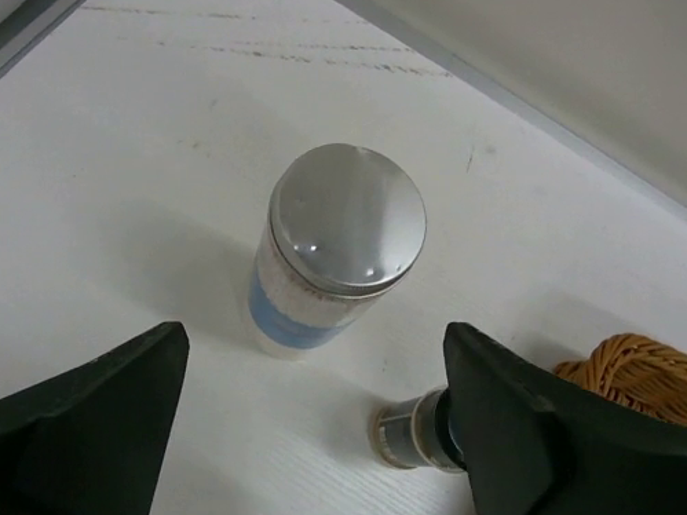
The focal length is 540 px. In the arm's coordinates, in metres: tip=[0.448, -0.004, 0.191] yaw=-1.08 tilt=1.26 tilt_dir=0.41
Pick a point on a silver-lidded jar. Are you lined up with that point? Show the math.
Silver-lidded jar: pixel (344, 234)
Where the gripper would land if lowered straight down: (241, 412)
Offset right in the picture: about 0.016 m
Offset up in the picture: about 0.044 m
Picture right, in the arm's axes = (cos(yaw), sin(yaw)) = (cos(-1.08), sin(-1.08)) = (0.471, -0.882)
Picture up, in the arm's axes = (-sin(yaw), cos(yaw)) = (0.882, 0.471)
Move = offset right * picture right + offset up * picture up = 0.016 * (0.471, -0.882) + 0.044 * (0.882, 0.471) = (0.046, 0.007) m
New position = tip + move = (0.448, -0.004) + (0.046, 0.007) = (0.494, 0.003) m
Distance to move = sqrt(0.046^2 + 0.007^2) = 0.047 m
Lined up (within 0.02 m)? 0.047 >= 0.02, so no
